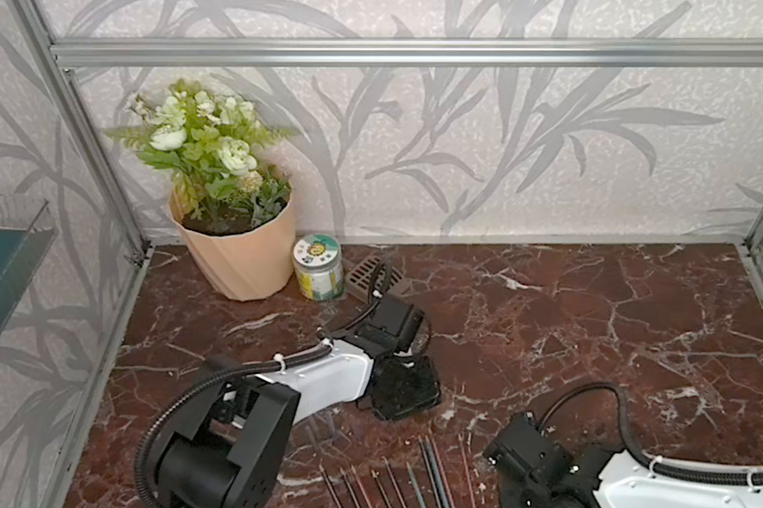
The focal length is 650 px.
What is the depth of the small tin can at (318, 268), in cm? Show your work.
Opposite edges: (318, 234), (318, 303)
Physical size ≈ 12.1 cm
Size in pixels = 303 - 234 = 69 px
Depth = focal length × physical size / size in pixels = 650 × 12.1 / 69 = 114.0 cm
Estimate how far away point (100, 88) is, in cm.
102.1
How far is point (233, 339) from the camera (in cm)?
109.3
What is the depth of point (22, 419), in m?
0.929
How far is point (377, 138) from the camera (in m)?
1.104
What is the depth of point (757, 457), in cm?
95.3
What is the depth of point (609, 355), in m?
1.067
